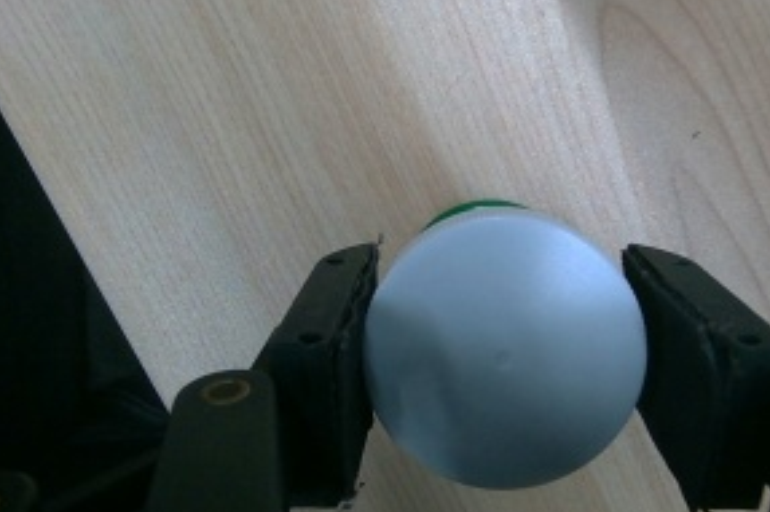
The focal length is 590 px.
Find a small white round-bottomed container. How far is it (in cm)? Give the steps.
Pixel: (503, 347)
Endpoints: (395, 264), (613, 438)
Span in pixels = sqrt((613 - 395)**2 + (438 - 264)**2) = 279 px
Actual span ~ 3.8 cm
Distance = focal length * actual span / span in pixels = 590 * 3.8 / 279 = 8.0 cm
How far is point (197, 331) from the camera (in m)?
0.137
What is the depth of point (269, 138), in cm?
13.1
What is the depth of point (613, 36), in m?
0.126
